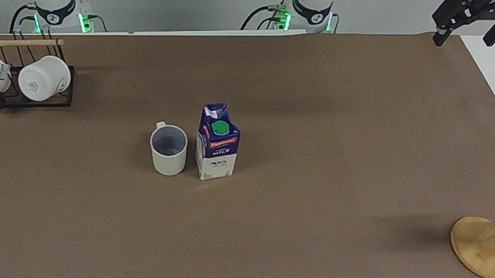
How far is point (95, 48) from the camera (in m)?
1.209
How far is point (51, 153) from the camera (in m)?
0.999
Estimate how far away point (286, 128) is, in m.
1.059
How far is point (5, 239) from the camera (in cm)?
87.7
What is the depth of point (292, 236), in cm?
89.3
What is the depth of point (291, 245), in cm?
88.0
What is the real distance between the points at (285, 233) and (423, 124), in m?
0.493
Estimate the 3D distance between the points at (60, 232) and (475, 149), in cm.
101.2
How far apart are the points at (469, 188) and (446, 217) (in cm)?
10.9
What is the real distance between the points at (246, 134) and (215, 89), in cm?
16.5
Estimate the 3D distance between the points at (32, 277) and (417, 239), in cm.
81.1
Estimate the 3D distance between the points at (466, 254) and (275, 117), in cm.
50.1
